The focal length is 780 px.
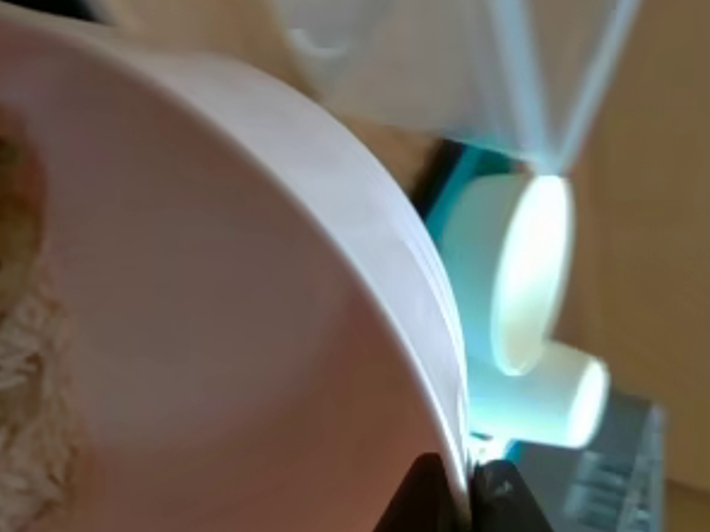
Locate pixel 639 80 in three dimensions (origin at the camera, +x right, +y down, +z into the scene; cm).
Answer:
(23.5, -15.4, 61.6)

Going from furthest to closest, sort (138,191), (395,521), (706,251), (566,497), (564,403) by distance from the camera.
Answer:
(706,251) → (566,497) → (564,403) → (138,191) → (395,521)

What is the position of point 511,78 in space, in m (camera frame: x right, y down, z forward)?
(0.046, -0.055, 0.223)

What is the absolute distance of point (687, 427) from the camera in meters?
1.072

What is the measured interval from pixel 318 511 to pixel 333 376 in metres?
0.022

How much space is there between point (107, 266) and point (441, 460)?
0.057 m

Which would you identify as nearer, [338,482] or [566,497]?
[338,482]

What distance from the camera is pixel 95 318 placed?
0.121m

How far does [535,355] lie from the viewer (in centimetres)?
46.6

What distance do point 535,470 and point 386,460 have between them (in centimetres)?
61.2

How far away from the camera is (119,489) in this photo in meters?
0.126

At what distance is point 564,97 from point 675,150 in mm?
434

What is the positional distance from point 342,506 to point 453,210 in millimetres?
302

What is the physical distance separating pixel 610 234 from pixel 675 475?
60.8 cm

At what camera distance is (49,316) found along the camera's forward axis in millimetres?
121

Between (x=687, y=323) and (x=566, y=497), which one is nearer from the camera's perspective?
(x=566, y=497)

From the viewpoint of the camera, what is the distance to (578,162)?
63.7 centimetres

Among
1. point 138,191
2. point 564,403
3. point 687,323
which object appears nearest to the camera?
point 138,191

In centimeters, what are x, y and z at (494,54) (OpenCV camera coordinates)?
(4.0, -6.1, 21.9)

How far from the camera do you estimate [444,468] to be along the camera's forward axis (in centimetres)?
8.7

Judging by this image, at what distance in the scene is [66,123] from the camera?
0.348ft

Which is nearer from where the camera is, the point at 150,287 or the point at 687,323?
the point at 150,287

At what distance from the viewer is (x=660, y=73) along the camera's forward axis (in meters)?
0.598
